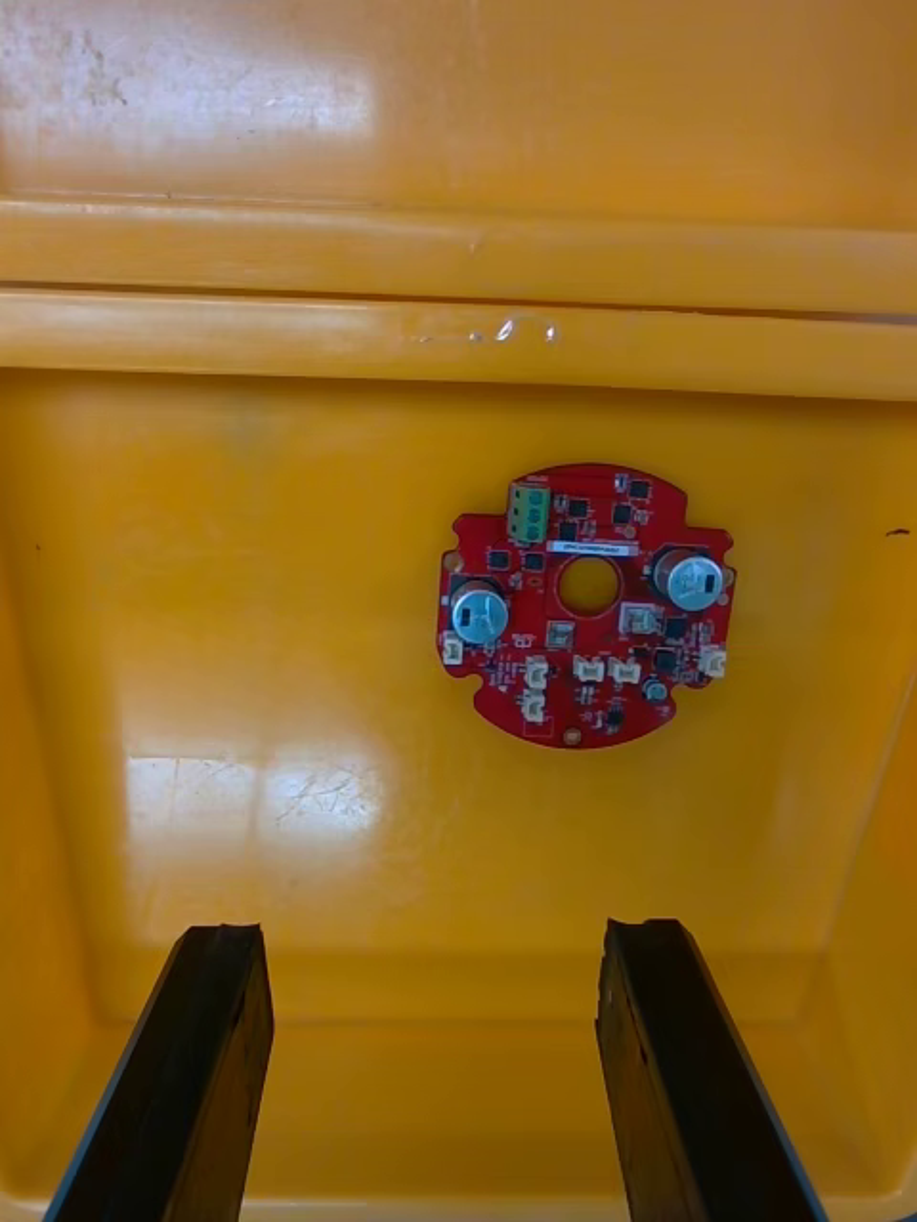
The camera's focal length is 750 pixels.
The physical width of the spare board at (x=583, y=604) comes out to 9 cm.
